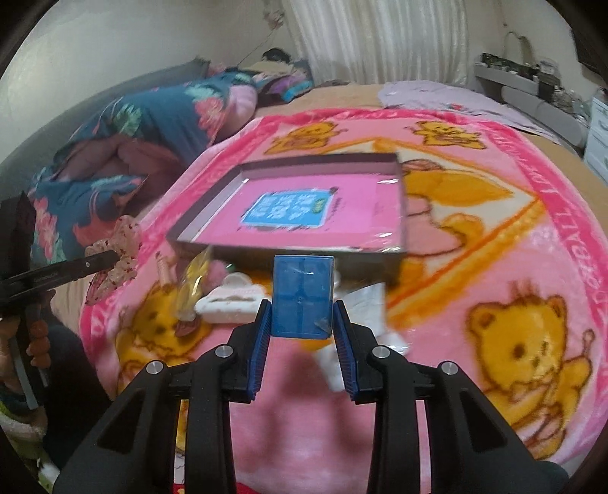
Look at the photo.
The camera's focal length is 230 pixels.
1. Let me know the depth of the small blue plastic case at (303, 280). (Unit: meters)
0.112 meters
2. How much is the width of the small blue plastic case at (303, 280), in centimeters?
2.9 centimeters
